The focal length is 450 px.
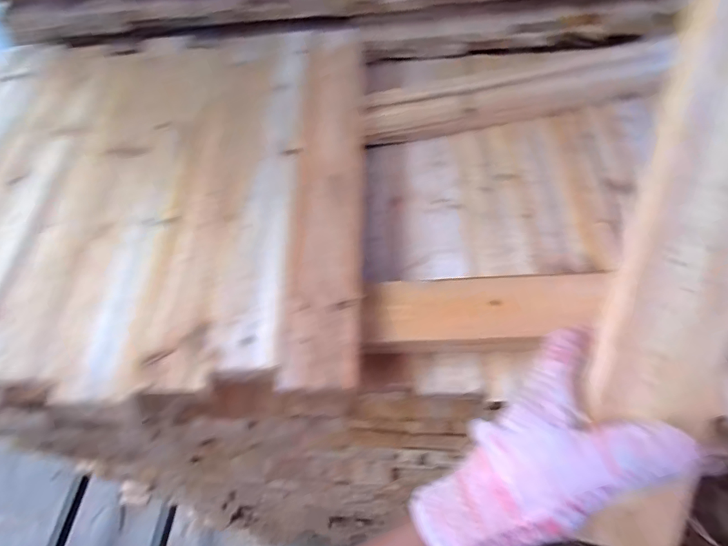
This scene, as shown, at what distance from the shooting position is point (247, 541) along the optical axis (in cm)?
157.4

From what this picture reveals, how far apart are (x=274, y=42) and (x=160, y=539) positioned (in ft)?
5.12

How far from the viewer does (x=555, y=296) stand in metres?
0.40

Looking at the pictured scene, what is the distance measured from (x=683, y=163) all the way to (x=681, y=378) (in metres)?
0.11

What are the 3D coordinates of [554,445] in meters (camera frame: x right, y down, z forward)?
(0.099, 0.090, 0.239)

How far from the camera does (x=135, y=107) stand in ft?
1.84

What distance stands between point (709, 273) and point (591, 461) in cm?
11.7

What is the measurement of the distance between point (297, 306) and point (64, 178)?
0.33m

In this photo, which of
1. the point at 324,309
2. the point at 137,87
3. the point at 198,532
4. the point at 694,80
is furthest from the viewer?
the point at 198,532

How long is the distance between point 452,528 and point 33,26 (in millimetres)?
812

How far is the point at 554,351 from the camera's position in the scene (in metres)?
0.27

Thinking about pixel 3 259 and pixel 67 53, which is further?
pixel 67 53

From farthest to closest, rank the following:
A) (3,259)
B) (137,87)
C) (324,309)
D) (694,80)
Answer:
(137,87) > (3,259) > (324,309) > (694,80)

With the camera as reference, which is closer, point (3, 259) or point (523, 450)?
point (523, 450)

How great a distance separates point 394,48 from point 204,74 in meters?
0.26

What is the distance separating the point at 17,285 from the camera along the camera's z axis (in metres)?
0.43

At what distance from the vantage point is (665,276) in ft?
0.80

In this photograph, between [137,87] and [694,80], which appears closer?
[694,80]

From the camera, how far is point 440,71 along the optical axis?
25.51 inches

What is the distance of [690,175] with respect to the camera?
24.1 centimetres

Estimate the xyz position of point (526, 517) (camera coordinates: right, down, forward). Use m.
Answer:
(0.082, 0.123, 0.230)

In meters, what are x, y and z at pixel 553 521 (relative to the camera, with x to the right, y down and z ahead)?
(0.093, 0.123, 0.226)

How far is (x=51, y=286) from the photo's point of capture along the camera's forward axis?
1.385 feet
